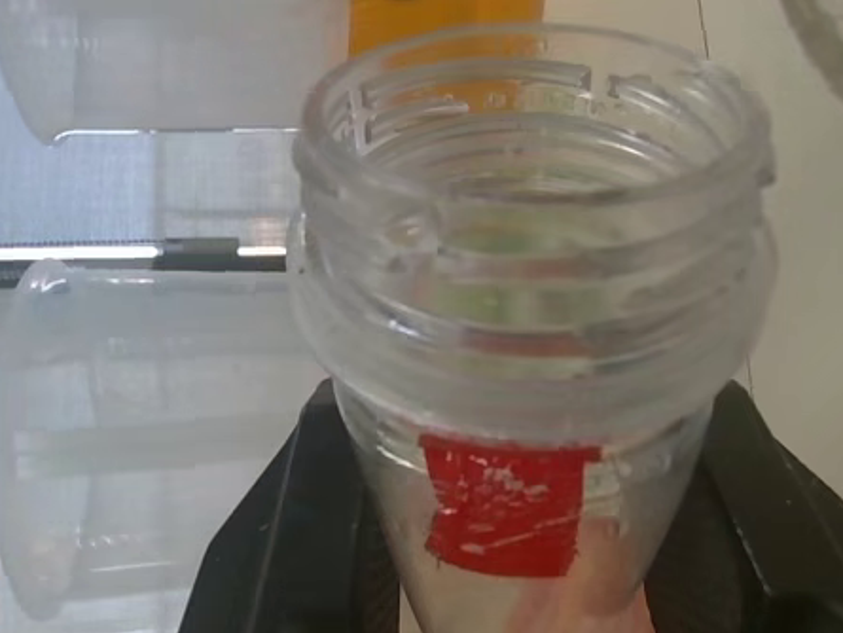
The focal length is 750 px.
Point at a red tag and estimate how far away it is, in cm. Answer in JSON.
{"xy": [506, 520], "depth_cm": 6.0}
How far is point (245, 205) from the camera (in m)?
0.794
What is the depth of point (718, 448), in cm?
6.6
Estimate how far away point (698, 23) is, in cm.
25.2
